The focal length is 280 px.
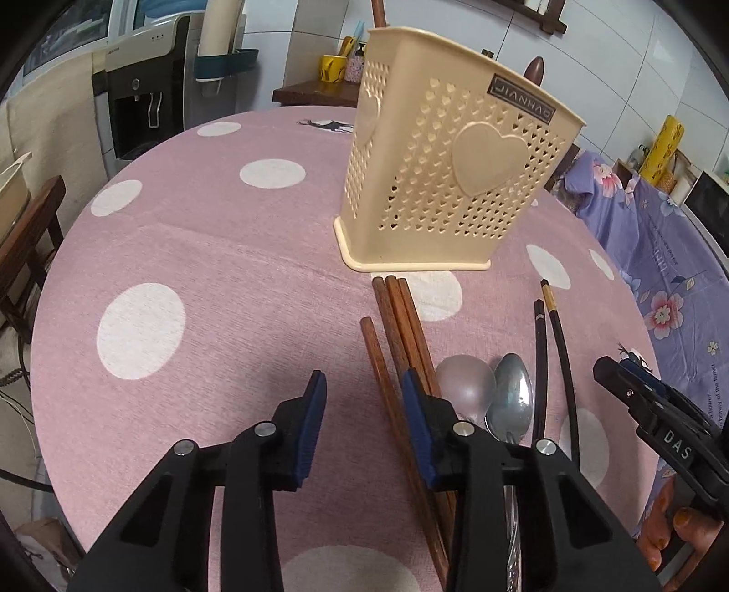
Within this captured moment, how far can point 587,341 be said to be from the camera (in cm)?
20.7

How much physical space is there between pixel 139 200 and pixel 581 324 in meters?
0.460

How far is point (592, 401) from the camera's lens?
16.6 cm

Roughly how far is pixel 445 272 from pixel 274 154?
23.7cm

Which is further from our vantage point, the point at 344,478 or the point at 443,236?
the point at 443,236

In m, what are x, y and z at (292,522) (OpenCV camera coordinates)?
(-0.032, 0.096, 0.094)

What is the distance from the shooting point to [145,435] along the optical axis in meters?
0.096

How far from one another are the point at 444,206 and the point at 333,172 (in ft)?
0.529

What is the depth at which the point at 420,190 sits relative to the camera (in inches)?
5.87

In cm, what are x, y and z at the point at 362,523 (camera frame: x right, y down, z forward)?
(-0.1, 10.0, 9.9)

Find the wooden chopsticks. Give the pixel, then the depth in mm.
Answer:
(397, 328), 164 mm

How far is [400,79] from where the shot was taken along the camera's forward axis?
0.093 meters

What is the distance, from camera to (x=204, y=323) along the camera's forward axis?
0.143 m

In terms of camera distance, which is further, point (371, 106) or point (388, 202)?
point (388, 202)

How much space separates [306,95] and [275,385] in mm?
722

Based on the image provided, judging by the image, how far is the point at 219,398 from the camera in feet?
0.396

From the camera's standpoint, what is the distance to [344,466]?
116 millimetres

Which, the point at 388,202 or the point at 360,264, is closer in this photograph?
the point at 388,202
